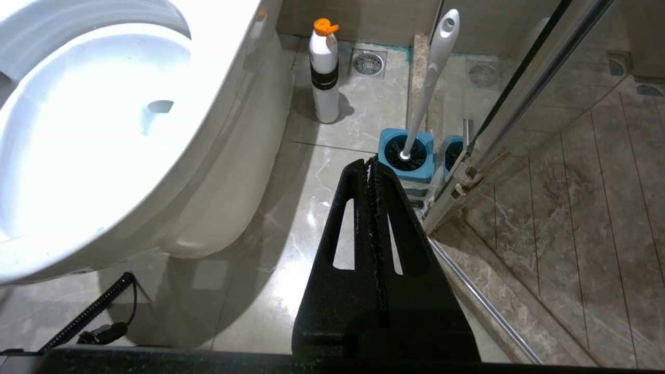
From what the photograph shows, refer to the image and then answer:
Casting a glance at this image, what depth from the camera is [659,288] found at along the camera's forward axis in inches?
26.18

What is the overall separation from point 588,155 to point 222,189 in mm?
792

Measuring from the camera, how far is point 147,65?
0.560 metres

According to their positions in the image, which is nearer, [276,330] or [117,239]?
[117,239]

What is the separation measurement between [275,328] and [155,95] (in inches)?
19.27

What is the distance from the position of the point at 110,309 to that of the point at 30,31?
0.509m

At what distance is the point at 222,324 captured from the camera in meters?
0.654

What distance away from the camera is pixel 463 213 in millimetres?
698

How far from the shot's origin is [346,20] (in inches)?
34.75

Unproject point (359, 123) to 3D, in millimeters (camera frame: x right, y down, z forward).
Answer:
(71, -159, 831)

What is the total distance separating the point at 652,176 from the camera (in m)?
0.695

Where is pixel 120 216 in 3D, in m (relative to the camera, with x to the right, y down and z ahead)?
(-0.205, 0.028, 0.324)

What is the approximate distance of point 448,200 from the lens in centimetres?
50.6

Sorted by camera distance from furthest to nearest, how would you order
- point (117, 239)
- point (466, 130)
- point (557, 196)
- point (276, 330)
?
point (557, 196) → point (276, 330) → point (466, 130) → point (117, 239)

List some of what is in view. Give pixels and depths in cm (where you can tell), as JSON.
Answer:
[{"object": "orange cap", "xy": [323, 27], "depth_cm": 59.4}, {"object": "toilet brush", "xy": [429, 78]}, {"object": "squarish blue-and-grey holder", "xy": [408, 156], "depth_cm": 60.7}]

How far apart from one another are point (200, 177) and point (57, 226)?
0.511ft

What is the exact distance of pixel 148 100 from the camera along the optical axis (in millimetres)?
595

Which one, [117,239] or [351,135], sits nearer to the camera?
[117,239]
